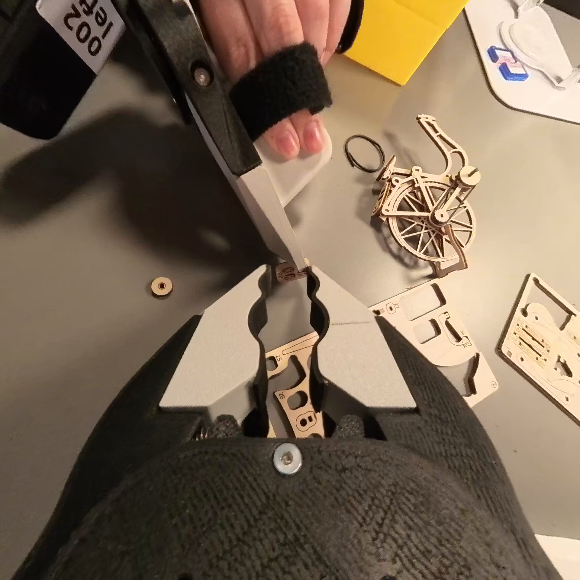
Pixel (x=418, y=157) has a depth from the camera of 228 mm.
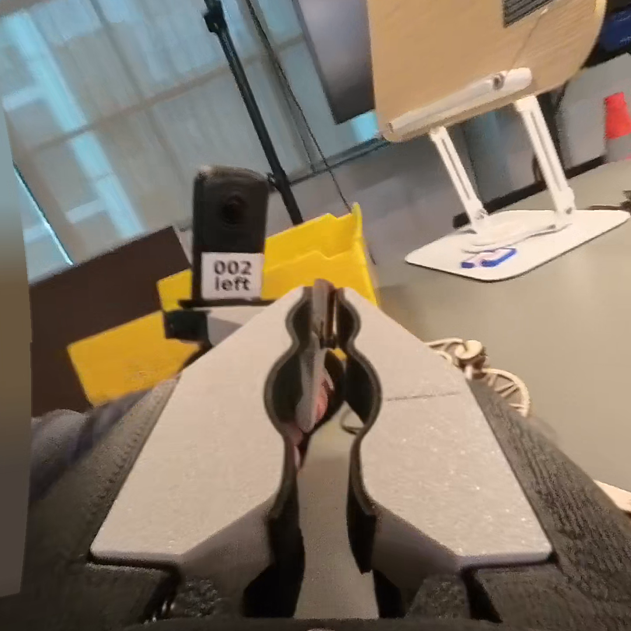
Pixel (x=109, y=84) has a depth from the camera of 2604 mm.
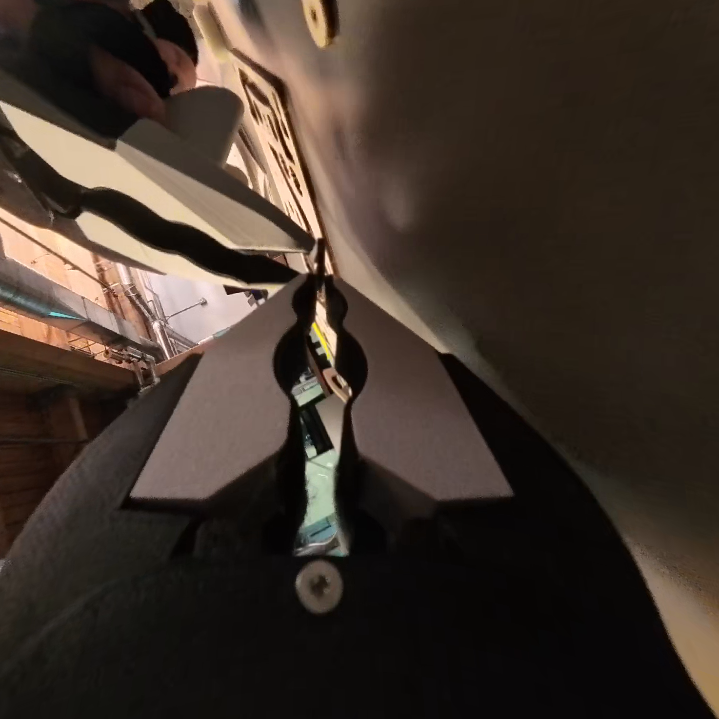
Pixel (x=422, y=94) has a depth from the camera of 60 mm.
